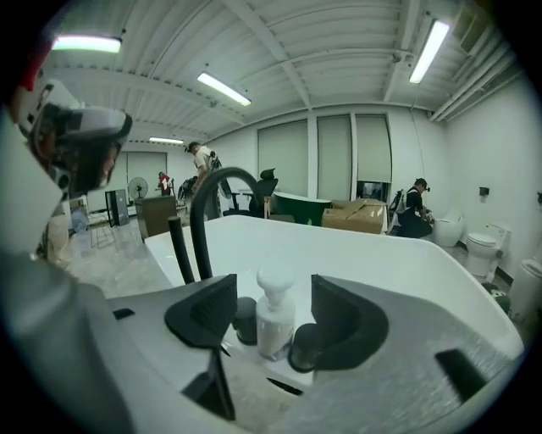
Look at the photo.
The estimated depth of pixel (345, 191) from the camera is 2.716m.
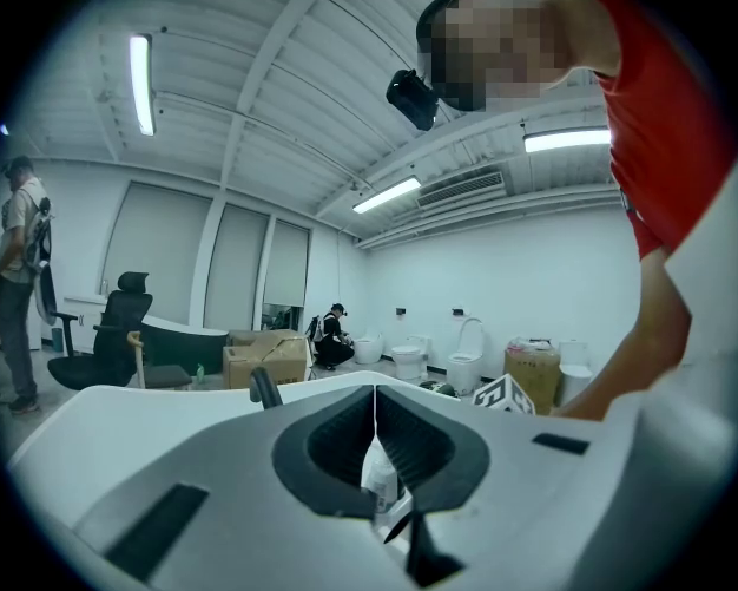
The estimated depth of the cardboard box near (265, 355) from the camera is 1.509m.
